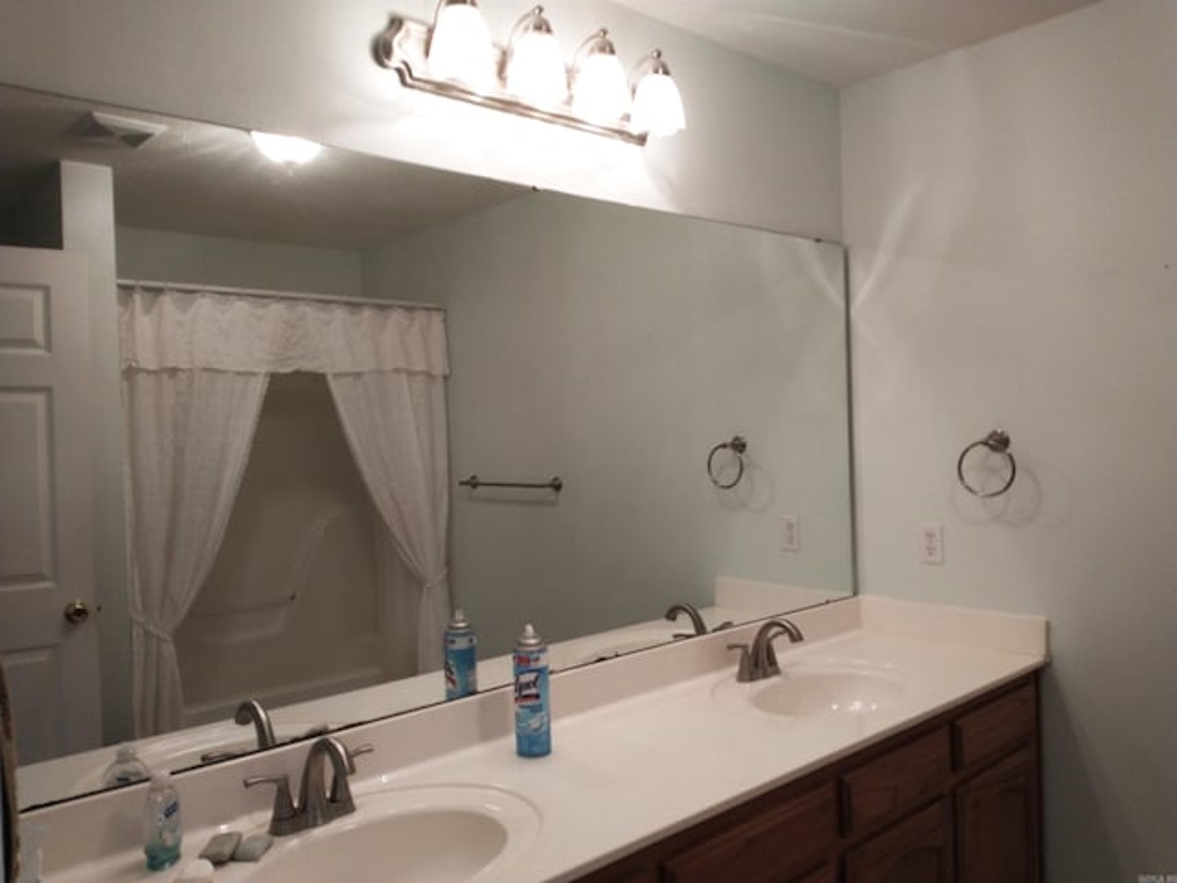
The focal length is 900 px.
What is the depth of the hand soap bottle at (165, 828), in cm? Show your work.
Edge pixels: (163, 773), (163, 870)
Physical span ≈ 13.7 cm
Span in pixels = 870 - 773 = 97 px
Distance from the camera = focal length · physical span / span in pixels = 900 · 13.7 / 97 = 127.1 cm
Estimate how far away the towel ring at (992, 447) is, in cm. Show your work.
Edge pixels: (992, 429), (992, 498)
Physical span ≈ 17.4 cm
Span in pixels = 498 - 429 = 69 px
Distance from the camera = focal length · physical span / span in pixels = 900 · 17.4 / 69 = 227.0 cm
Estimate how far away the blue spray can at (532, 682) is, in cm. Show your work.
Edge pixels: (529, 623), (533, 758)
Physical span ≈ 24.4 cm
Span in pixels = √((533 - 529)² + (758 - 623)²) = 135 px
Distance from the camera = focal length · physical span / span in pixels = 900 · 24.4 / 135 = 162.7 cm
